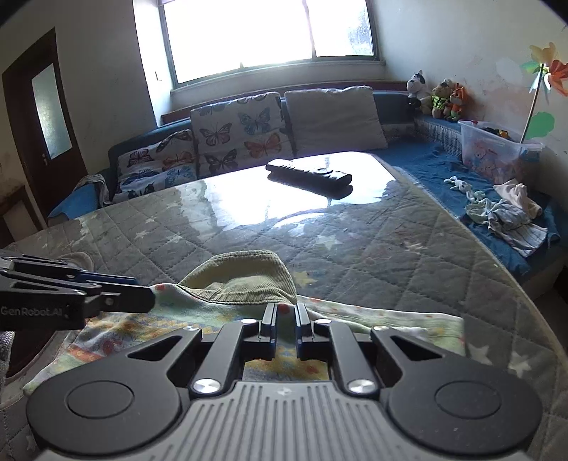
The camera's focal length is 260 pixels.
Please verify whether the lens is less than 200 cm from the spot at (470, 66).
Yes.

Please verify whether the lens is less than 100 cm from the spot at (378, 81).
No.

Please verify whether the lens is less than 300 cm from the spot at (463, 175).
Yes.

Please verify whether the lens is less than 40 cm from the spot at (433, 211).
Yes.

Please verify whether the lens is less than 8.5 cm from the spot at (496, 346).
No.

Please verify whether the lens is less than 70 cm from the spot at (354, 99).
No.

